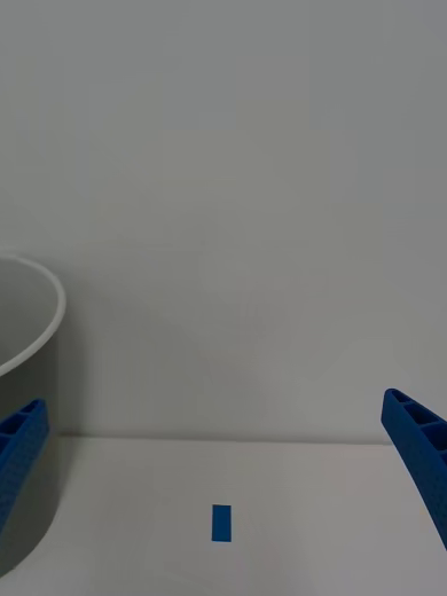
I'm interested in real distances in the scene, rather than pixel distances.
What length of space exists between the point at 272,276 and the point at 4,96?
274mm

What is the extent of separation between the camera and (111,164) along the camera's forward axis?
1.214ft

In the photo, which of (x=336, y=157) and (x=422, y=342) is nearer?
(x=336, y=157)

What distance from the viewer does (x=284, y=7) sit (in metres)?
0.319

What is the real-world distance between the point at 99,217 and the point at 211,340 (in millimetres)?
169

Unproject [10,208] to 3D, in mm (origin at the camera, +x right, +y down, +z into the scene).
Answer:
(-186, -79, 386)

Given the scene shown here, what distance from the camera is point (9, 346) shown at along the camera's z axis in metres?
0.435

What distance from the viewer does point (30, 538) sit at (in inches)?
15.45

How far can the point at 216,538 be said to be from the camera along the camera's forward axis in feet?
1.446

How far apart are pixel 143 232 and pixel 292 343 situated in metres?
0.193

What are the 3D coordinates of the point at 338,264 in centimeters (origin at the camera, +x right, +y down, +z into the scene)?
(10.9, -3.2, 42.9)

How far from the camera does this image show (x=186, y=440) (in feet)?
1.776

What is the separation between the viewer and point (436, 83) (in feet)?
1.148

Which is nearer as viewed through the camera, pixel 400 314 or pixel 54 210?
pixel 54 210

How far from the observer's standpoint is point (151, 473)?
49.8cm

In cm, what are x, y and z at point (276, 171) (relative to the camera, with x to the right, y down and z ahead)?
(4.5, -10.8, 38.0)

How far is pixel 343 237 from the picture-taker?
0.415 meters

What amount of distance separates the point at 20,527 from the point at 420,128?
18.39 inches

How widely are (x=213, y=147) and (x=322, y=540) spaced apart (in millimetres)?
384

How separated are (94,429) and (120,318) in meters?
0.164

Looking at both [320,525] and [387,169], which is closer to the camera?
[387,169]
